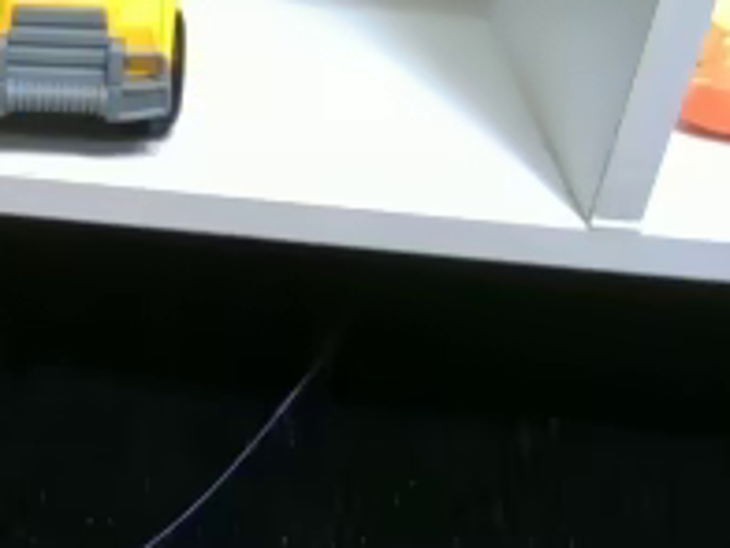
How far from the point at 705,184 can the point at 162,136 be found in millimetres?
141

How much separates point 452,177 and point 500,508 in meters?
0.099

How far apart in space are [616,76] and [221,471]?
148 millimetres

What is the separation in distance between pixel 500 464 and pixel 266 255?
123 mm

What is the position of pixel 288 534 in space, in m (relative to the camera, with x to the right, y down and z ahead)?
(-0.021, 0.071, 0.333)

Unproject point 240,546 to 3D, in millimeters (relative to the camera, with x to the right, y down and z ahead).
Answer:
(-34, 73, 326)

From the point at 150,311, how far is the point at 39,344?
4.3 centimetres

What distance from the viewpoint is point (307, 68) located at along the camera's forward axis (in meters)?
0.370

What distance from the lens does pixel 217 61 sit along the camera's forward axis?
0.364m

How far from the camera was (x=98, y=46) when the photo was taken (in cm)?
28.3

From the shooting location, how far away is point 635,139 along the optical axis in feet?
1.006

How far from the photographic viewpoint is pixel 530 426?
395 millimetres

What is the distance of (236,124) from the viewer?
0.331 meters

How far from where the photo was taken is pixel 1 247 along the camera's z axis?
1.401 feet

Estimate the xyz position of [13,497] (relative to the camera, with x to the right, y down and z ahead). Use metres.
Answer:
(-0.097, 0.062, 0.323)

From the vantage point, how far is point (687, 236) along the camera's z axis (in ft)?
1.049

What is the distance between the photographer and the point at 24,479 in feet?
1.081
